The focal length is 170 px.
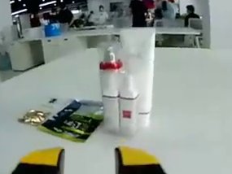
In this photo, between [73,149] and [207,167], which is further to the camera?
[73,149]

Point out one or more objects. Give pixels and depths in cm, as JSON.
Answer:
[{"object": "white table", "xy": [224, 126], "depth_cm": 30.0}, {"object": "smaller white bottle", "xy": [128, 113], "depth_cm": 28.4}, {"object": "tall white tube", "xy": [140, 73], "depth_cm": 28.7}]

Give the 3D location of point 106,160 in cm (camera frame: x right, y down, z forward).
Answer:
(-1.1, 11.8, 25.5)

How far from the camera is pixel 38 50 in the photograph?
374.2 cm

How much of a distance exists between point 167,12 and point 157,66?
374.9 centimetres

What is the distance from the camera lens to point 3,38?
141.95 inches

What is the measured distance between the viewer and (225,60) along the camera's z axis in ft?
2.436

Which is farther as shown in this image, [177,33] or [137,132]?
[177,33]

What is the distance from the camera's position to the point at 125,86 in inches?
10.72

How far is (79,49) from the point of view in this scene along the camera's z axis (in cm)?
285.8

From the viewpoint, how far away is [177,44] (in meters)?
3.171

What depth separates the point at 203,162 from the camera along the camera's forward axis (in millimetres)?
229

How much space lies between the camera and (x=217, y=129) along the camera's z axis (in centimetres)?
29.6

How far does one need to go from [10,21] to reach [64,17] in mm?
1673

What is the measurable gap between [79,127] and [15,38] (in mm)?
4282

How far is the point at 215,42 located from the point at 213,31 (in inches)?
6.97

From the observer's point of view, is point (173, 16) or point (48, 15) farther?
point (48, 15)

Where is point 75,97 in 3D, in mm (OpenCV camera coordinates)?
(-115, 30, 478)
